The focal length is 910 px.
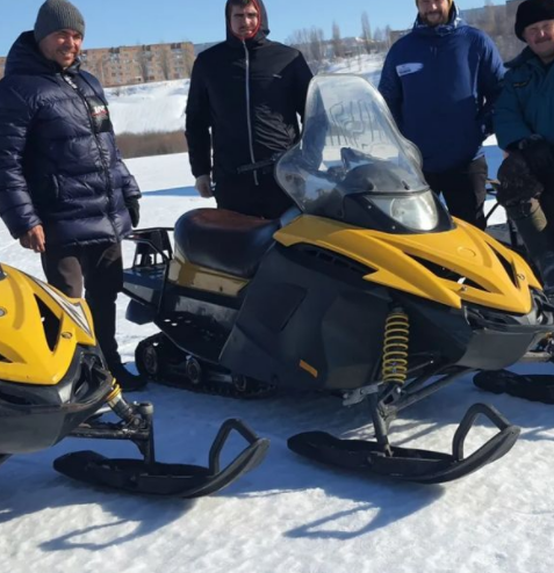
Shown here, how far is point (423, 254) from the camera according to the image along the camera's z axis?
2958 millimetres

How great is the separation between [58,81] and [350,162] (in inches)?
51.9

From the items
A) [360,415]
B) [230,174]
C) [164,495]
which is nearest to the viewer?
[164,495]

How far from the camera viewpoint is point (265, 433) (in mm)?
3481

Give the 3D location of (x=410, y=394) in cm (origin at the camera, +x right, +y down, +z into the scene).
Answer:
(44, 36, 298)

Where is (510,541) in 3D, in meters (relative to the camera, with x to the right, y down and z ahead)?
(0.63, 0.69, 2.45)

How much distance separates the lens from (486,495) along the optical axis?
274 cm

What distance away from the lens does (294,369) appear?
127 inches

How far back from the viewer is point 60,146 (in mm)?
3750

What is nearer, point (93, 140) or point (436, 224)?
point (436, 224)

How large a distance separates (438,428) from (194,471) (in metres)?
0.95

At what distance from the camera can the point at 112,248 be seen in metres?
4.01

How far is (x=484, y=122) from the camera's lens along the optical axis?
4609 millimetres

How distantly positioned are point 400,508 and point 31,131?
2134 millimetres

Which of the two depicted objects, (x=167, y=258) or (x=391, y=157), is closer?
(x=391, y=157)

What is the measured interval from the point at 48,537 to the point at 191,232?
4.90 feet

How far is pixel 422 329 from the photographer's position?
2.96 meters

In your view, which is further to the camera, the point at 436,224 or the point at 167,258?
the point at 167,258

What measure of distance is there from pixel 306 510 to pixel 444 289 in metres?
0.80

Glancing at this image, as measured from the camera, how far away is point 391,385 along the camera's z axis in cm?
294

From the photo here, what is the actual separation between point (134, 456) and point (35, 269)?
14.9 ft

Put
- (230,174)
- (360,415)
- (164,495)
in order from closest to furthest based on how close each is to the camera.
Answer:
(164,495) < (360,415) < (230,174)

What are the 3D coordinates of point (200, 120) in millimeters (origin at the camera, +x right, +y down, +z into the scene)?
(-382, -835, 4524)
